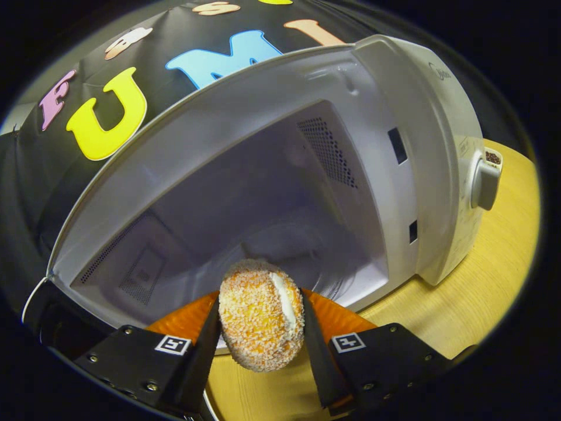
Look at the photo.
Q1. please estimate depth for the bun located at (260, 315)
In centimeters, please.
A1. 9.1 cm.

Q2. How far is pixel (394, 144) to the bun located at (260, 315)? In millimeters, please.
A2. 132 mm.

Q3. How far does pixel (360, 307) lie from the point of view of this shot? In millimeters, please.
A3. 158 mm.

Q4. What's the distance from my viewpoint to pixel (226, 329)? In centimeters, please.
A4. 8.7 cm.

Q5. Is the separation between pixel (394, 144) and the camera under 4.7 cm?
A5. Nope.

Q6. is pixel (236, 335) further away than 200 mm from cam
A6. Nope.

